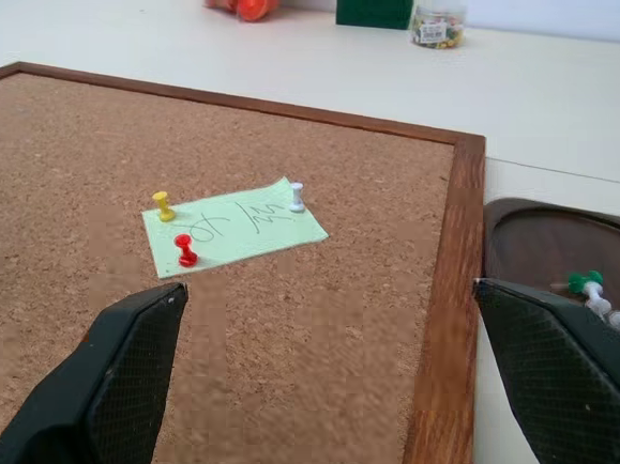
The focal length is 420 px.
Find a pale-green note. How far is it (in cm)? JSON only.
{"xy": [233, 227], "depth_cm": 19.4}
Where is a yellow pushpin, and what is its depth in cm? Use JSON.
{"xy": [160, 197], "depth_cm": 19.3}
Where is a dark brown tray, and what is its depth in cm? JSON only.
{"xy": [538, 243], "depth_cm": 18.8}
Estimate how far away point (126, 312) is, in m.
0.076
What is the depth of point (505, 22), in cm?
53.5
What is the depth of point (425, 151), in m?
0.257
